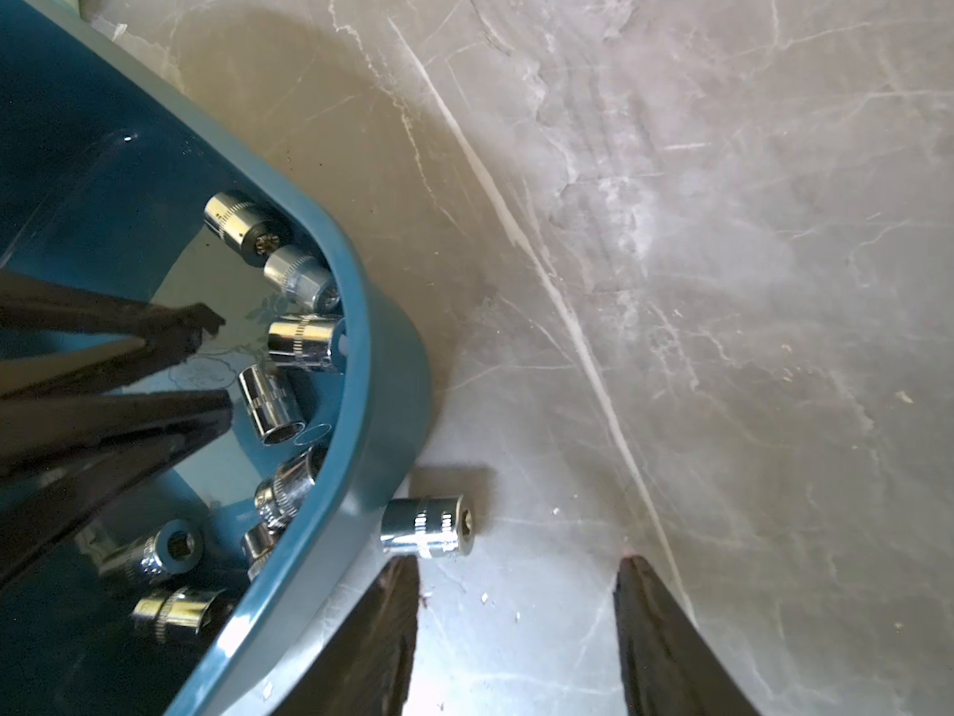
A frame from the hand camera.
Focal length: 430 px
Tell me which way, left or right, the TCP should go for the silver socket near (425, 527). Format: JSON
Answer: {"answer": "left"}
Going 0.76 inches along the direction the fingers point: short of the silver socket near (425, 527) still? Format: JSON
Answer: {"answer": true}
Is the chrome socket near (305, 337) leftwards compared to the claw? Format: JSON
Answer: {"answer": true}
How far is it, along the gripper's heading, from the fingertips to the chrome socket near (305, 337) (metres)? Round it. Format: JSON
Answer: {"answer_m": 0.07}
